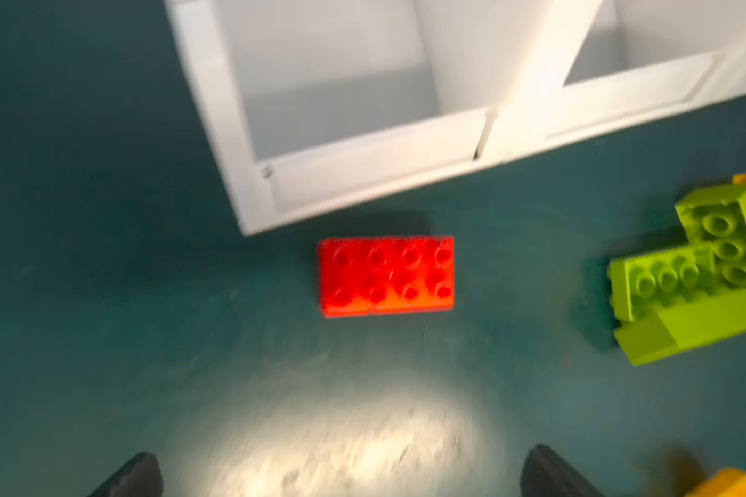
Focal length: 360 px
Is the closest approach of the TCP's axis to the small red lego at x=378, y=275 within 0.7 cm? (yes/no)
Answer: no
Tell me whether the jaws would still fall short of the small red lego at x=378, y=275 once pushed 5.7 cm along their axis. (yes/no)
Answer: yes
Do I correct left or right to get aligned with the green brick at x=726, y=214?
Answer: right
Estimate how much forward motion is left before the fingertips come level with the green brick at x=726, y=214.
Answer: 126 mm
